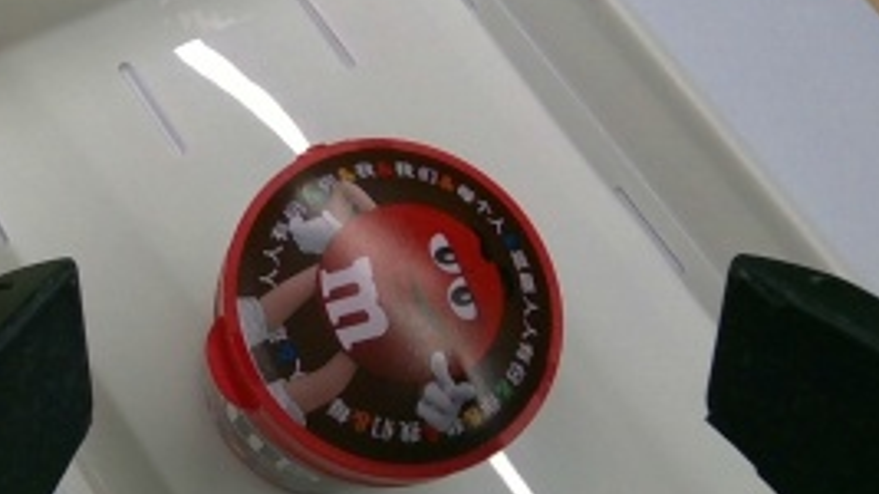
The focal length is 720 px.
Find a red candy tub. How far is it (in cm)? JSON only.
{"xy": [380, 344], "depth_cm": 12.4}
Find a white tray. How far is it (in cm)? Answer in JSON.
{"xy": [77, 77], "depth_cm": 21.2}
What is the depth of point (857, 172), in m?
0.275
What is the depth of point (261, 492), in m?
0.184
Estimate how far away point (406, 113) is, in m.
0.233
